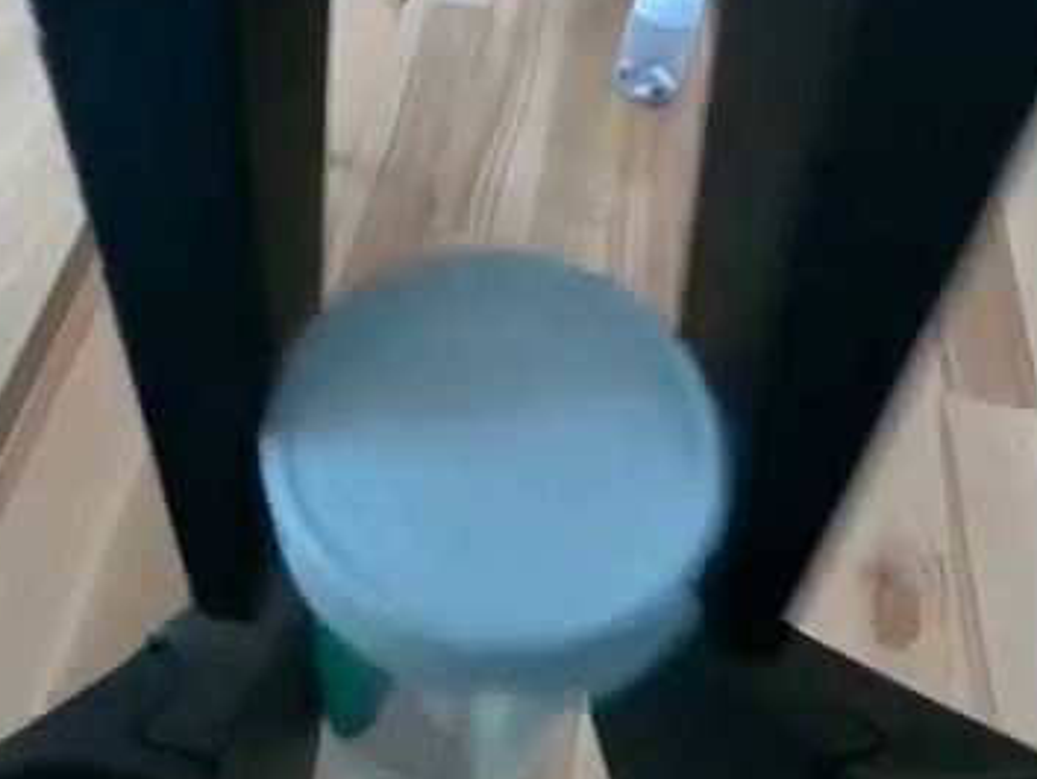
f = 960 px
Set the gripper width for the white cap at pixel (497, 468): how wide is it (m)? Best guess: 0.033 meters.
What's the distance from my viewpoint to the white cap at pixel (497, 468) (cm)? Looks like 6.8 centimeters.
